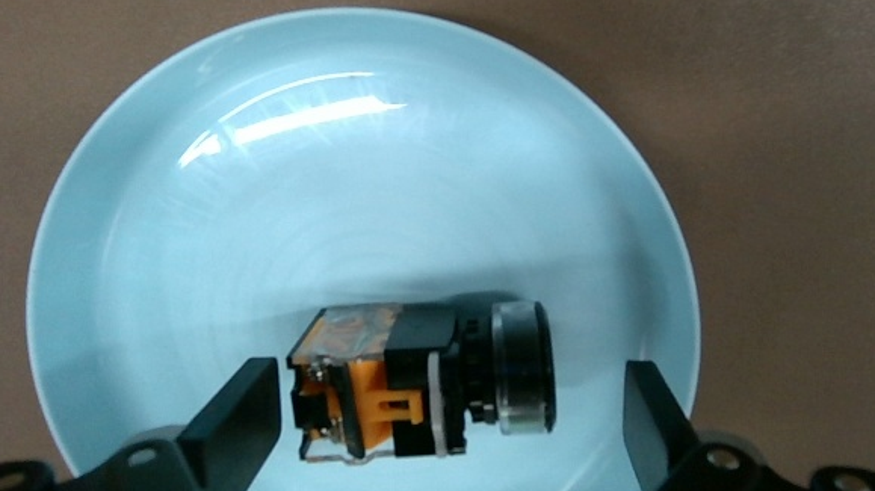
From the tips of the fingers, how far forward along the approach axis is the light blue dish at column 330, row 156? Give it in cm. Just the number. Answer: 0.6
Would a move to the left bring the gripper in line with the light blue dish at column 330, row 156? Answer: yep
